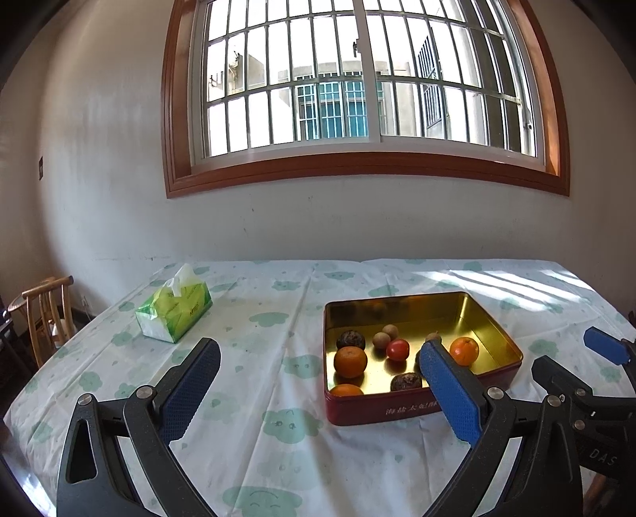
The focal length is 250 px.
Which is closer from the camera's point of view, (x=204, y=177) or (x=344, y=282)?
(x=344, y=282)

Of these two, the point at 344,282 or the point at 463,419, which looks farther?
the point at 344,282

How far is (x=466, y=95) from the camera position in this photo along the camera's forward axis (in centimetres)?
66.0

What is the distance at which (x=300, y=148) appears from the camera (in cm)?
75.8

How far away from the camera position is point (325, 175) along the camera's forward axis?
67.5 centimetres

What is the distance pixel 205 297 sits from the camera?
436mm

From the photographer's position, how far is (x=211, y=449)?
0.182 metres

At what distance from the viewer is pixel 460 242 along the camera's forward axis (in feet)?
2.236

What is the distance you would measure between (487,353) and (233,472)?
349 mm

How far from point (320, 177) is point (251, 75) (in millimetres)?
623

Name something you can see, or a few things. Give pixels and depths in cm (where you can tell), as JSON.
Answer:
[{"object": "red toffee tin", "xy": [417, 412], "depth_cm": 20.9}, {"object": "wooden chair", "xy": [43, 314]}, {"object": "green tissue pack", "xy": [173, 311], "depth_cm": 35.5}, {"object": "small red tomato", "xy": [398, 348], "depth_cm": 28.7}]

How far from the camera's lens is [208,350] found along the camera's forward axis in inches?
3.72

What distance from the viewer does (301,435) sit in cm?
20.6

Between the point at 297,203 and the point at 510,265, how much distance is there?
660mm

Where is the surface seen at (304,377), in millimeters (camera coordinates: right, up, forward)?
(-19, -135, 285)

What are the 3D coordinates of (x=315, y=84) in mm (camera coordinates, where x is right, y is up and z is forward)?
(-16, 721, 753)

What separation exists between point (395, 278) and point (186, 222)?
0.758 meters

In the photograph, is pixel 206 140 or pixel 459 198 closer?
pixel 459 198
